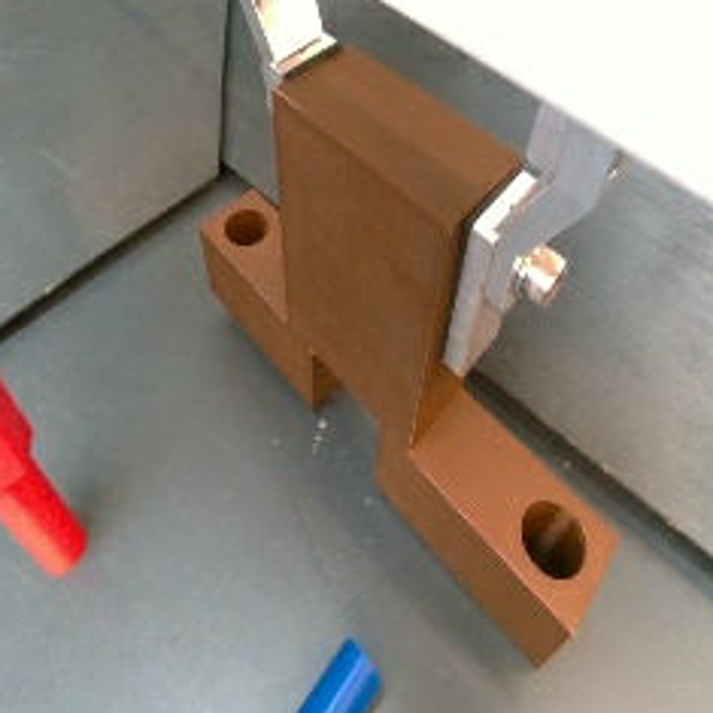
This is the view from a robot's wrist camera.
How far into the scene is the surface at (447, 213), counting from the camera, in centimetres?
The depth is 11.4 cm.
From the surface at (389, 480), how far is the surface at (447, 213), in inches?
Close to 3.7 in.
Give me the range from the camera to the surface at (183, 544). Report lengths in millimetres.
Looks like 173 mm.
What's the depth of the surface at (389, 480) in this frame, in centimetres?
It's roughly 18.3 cm from the lens.
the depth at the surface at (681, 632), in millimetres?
It's roughly 160 mm from the lens.
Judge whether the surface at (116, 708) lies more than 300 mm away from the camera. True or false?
false
